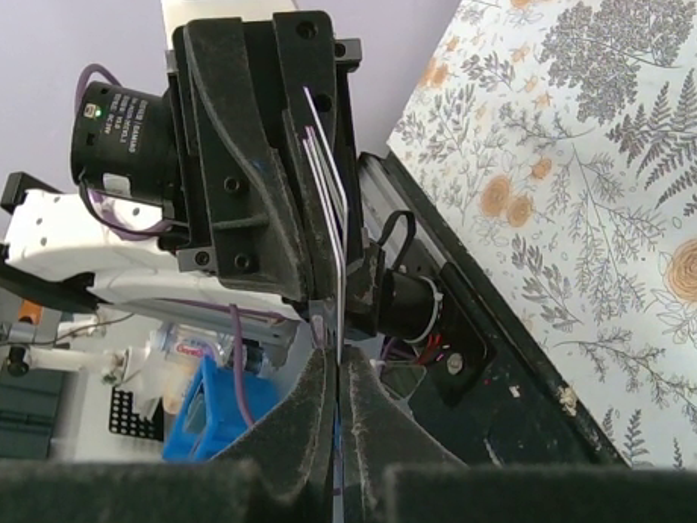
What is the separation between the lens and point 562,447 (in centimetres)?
40.7

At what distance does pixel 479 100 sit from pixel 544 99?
99 millimetres

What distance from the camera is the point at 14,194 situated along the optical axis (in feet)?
1.57

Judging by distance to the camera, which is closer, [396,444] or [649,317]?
[396,444]

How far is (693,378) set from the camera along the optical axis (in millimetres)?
337

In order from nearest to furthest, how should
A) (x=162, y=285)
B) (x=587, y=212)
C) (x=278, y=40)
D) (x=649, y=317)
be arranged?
(x=278, y=40), (x=649, y=317), (x=587, y=212), (x=162, y=285)

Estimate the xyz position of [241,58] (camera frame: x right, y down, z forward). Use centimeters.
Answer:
(-3.9, -7.4, 21.8)

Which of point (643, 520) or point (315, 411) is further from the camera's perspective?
point (315, 411)

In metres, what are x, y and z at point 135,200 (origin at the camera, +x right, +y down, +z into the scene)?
(-0.115, -0.033, 0.321)

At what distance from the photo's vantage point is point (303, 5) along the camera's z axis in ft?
2.29

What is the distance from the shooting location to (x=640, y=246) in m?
0.39

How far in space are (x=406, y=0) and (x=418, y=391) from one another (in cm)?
46.6

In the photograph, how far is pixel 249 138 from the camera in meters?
0.20

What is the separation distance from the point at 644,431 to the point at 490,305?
0.598ft

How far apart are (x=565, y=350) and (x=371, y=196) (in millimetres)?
401

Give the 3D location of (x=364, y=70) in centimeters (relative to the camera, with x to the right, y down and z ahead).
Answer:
(2.0, -24.1, 76.1)

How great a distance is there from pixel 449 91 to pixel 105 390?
2.64 metres

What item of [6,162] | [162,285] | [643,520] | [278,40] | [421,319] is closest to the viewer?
[643,520]

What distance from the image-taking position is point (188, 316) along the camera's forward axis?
823 mm

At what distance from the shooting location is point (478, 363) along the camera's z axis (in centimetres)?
50.0

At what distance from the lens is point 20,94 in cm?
66.9

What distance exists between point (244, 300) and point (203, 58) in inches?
13.36
